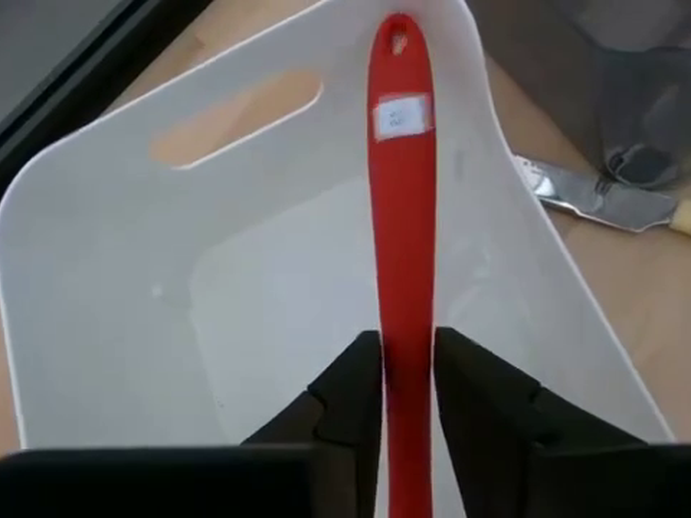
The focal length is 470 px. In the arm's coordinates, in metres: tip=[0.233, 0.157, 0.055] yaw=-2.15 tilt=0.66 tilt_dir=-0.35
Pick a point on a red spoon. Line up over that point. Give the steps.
Red spoon: at (398, 216)
Going straight down, the gripper lands at: (402, 344)
Error right in the picture ≈ 0.002 m
Error up in the picture ≈ 0.022 m
Picture right, in the arm's axes = (cos(yaw), sin(yaw)) = (cos(-2.15), sin(-2.15)) = (-0.547, -0.837)
Picture up, in the arm's axes = (-sin(yaw), cos(yaw)) = (0.837, -0.547)
Move = error right × picture right + error up × picture up = 0.002 × (-0.547, -0.837) + 0.022 × (0.837, -0.547) = (0.017, -0.014) m
Goal = tip + move = (0.233, 0.157) + (0.017, -0.014) = (0.250, 0.143) m
Length of the move = √(0.017² + (-0.014)²) = 0.022 m
Already lined up (within 0.02 m)? 0.022 ≥ 0.02, so no
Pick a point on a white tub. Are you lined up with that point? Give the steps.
White tub: at (111, 274)
Going straight down, the gripper lands at: (402, 344)
Error right in the picture ≈ -0.115 m
Error up in the picture ≈ 0.035 m
Picture right, in the arm's axes = (cos(yaw), sin(yaw)) = (cos(-2.15), sin(-2.15)) = (-0.547, -0.837)
Picture up, in the arm's axes = (-sin(yaw), cos(yaw)) = (0.837, -0.547)
Move = error right × picture right + error up × picture up = -0.115 × (-0.547, -0.837) + 0.035 × (0.837, -0.547) = (0.092, 0.077) m
Goal = tip + move = (0.233, 0.157) + (0.092, 0.077) = (0.325, 0.234) m
Length of the move = √(0.092² + 0.077²) = 0.120 m
Lined up (within 0.02 m)? 0.120 ≥ 0.02, so no
